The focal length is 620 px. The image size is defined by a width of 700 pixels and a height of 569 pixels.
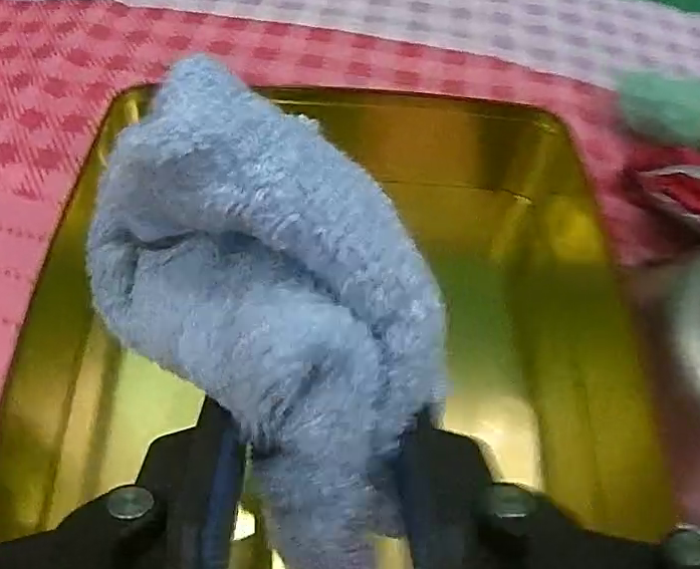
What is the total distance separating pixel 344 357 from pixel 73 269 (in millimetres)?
125

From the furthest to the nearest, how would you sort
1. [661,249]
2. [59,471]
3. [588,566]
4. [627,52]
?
[627,52] > [661,249] > [59,471] > [588,566]

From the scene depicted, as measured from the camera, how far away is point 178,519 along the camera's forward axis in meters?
0.075

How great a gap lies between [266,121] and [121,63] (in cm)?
25.5

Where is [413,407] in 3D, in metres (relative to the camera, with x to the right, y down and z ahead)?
(0.011, 0.021, 0.102)

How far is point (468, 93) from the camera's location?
31.7cm

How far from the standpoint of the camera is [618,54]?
0.364 meters

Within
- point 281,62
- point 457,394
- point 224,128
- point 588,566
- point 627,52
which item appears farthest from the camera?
point 627,52

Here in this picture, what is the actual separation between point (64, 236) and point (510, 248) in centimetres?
16.8

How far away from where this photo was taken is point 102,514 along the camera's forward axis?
0.073m

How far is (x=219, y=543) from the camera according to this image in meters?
0.075

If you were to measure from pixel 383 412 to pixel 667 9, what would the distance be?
18.30 inches

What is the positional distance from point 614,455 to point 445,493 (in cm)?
11.2

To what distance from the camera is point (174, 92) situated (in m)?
0.095

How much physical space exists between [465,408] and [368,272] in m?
0.126

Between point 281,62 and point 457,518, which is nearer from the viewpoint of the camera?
point 457,518

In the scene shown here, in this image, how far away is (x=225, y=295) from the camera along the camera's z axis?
9.8 centimetres

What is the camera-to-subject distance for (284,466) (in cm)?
9.9

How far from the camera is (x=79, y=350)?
18.9cm

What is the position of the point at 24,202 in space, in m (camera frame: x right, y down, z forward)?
(-0.143, -0.034, 0.244)

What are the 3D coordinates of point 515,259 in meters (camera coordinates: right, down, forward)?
(0.066, -0.009, 0.242)

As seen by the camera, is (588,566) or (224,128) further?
(224,128)

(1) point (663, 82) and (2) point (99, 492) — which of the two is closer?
(2) point (99, 492)
